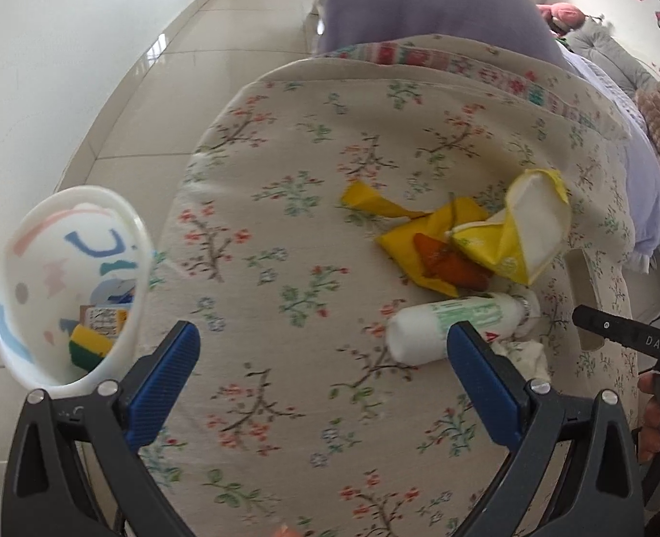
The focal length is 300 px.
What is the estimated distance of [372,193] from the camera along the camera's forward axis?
0.699 ft

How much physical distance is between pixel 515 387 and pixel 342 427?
12.7 cm

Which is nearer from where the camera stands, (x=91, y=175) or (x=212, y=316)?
(x=212, y=316)

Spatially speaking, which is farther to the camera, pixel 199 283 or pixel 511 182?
pixel 511 182

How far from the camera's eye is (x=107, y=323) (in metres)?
0.264

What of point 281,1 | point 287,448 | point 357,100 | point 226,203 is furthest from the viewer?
point 281,1

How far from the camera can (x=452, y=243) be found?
7.72 inches

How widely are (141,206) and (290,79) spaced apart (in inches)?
18.85

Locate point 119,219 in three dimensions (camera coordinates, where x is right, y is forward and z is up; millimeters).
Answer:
(-190, 216, 40)

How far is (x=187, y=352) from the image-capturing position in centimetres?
9.3

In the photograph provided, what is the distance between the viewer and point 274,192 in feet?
0.731

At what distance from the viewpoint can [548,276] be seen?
0.844 ft

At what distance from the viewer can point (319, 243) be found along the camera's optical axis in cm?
21.4

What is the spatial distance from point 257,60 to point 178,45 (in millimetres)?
387

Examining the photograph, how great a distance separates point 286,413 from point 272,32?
139.5cm

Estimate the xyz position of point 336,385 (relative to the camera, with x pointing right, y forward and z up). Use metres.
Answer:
(0.004, 0.178, -0.074)

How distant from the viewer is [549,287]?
251 millimetres

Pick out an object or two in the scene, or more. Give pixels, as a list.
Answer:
- white bin (31,285)
